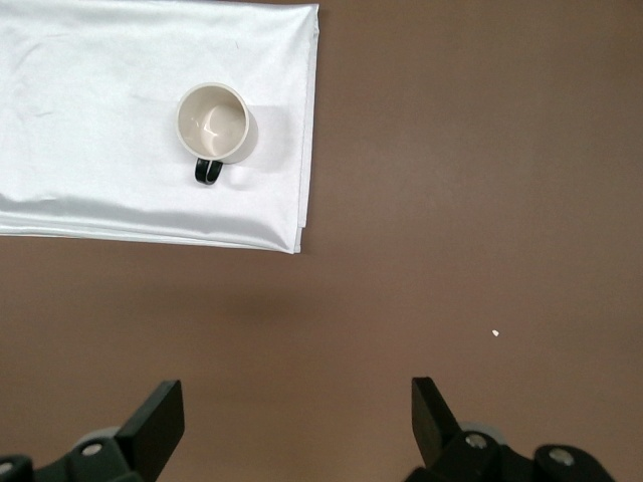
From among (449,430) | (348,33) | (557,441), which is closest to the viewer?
(449,430)

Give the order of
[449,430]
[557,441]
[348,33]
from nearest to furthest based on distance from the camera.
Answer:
[449,430] < [348,33] < [557,441]

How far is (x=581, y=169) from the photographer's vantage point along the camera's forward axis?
0.554 meters

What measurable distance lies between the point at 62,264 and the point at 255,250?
299 millimetres

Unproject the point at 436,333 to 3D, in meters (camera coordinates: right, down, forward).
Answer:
(0.168, 0.137, 0.581)

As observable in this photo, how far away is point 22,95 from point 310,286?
0.512 m

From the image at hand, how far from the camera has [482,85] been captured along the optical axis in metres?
0.549

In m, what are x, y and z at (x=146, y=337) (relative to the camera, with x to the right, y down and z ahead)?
(-0.274, 0.147, 0.595)

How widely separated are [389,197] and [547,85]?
0.272 m

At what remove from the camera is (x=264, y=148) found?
0.563 m

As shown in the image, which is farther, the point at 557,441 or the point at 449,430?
the point at 557,441

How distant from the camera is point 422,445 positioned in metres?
0.133

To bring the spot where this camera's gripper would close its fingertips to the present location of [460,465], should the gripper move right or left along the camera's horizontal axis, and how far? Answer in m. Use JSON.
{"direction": "right", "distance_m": 0.044}

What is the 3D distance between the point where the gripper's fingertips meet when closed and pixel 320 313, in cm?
42.2

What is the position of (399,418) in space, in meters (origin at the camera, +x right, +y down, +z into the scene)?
(0.115, 0.269, 0.592)

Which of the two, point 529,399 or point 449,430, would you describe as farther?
point 529,399

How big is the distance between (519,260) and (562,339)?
0.450 ft

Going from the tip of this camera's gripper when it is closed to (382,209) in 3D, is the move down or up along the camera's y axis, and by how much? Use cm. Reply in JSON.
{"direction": "up", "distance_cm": 10.8}

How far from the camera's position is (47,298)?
59.5 cm

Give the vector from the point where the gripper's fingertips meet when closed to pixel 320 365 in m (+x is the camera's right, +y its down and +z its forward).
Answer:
(0.006, 0.126, 0.426)

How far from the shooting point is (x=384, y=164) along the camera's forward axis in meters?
0.564

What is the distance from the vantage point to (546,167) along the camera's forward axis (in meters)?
0.556

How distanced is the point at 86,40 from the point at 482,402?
795 millimetres

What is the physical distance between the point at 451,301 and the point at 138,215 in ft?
1.580

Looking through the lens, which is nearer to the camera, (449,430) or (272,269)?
(449,430)

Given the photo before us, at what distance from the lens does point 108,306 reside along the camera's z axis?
0.593 metres

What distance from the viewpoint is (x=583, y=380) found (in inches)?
22.81
